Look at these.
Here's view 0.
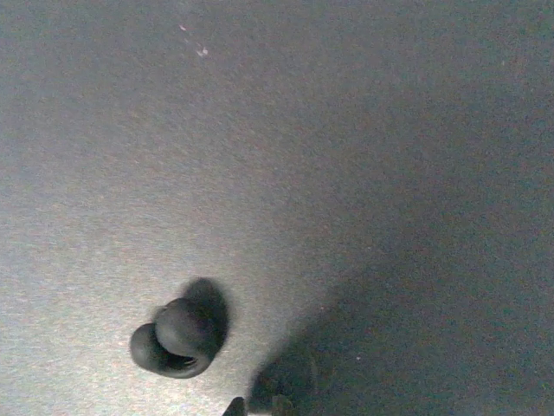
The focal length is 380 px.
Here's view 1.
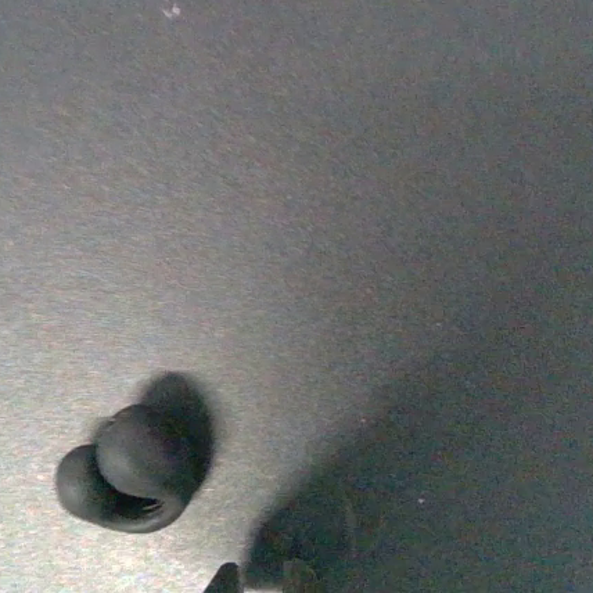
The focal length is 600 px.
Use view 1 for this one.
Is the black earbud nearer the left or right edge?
left
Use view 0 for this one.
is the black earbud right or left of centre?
left
